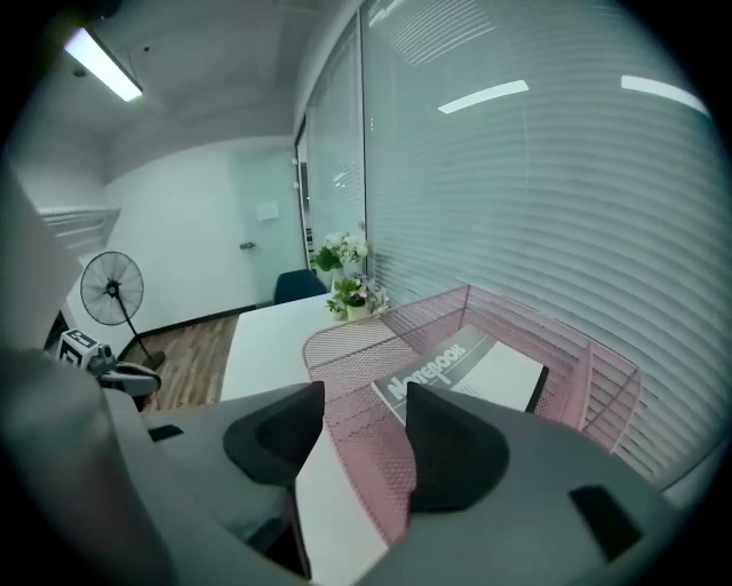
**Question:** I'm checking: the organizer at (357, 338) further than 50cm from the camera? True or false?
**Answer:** False

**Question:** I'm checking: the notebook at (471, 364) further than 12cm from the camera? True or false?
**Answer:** True

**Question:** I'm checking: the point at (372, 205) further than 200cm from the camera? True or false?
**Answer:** False

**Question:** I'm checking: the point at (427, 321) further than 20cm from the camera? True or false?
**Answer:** True

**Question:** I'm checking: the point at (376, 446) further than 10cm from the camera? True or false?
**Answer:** True

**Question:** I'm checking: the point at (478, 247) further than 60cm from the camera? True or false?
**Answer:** False

